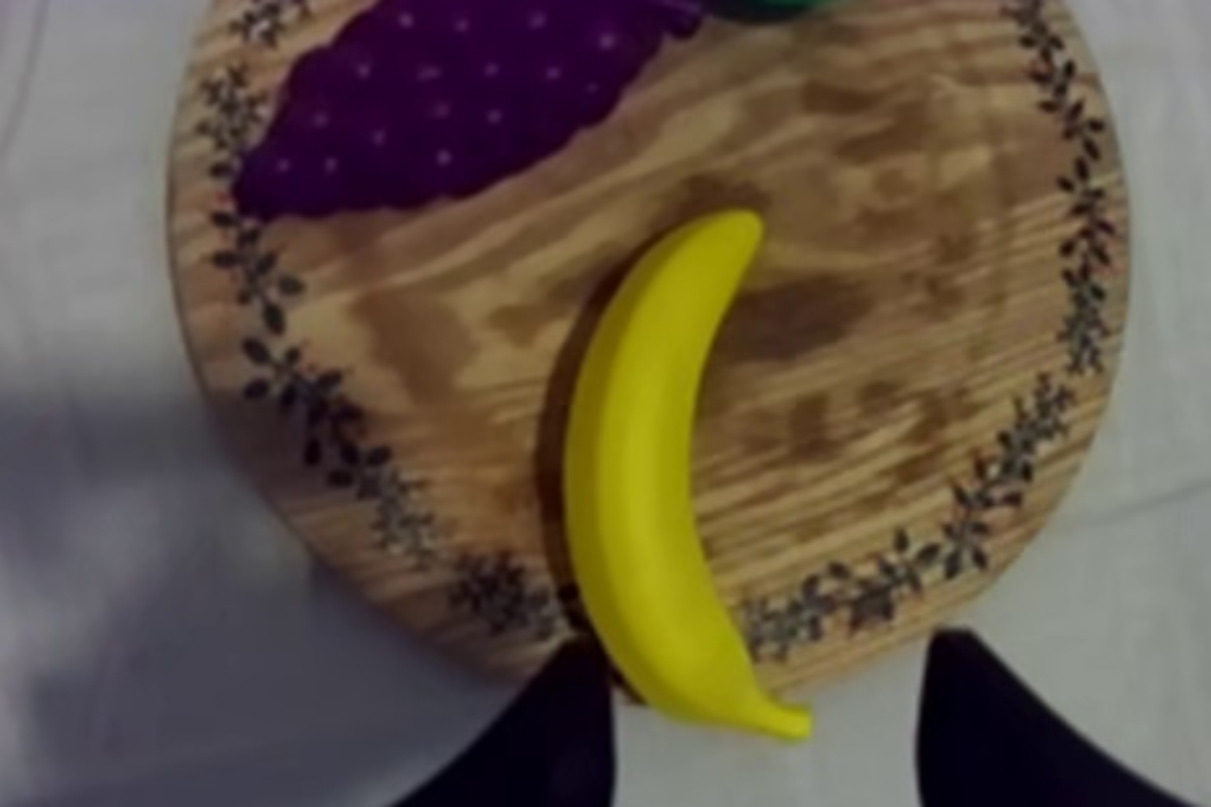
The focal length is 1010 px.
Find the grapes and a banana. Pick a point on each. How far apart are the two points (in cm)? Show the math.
Grapes: pixel (442, 97), depth ≈ 23.3 cm
Banana: pixel (649, 483), depth ≈ 26.4 cm
Offset across the image ≈ 11.1 cm
Depth offset = 26.4 − 23.3 = 3.1 cm
Total distance = √(offset across the image² + depth offset²) = √(11.1² + 3.1²) = 11.5 cm
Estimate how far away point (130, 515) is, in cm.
25.0
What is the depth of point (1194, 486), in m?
0.385
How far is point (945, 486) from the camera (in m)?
0.333
